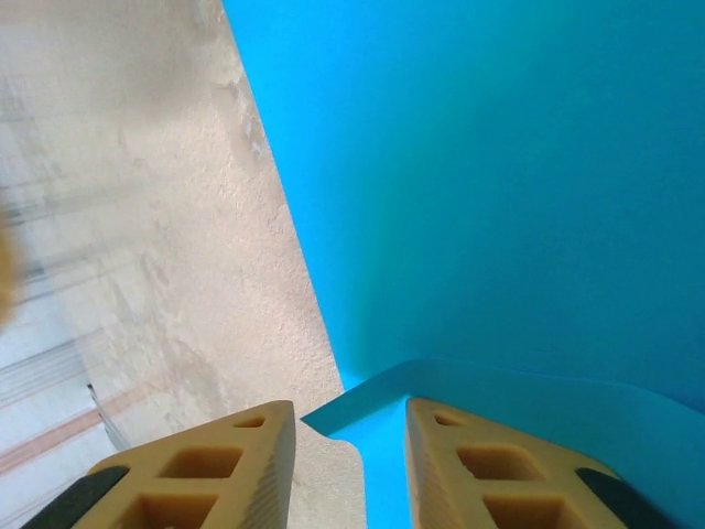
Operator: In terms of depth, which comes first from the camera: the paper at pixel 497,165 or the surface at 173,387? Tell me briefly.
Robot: The paper at pixel 497,165 is closer.
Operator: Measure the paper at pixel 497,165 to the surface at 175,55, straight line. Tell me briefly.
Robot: It's about 96 mm.
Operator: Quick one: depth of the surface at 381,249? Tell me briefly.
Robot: 83 mm.
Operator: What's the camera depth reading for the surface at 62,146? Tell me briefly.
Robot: 239 mm, roughly.
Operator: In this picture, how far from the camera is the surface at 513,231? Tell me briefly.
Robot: Around 61 mm.
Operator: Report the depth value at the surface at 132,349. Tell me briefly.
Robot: About 288 mm from the camera.
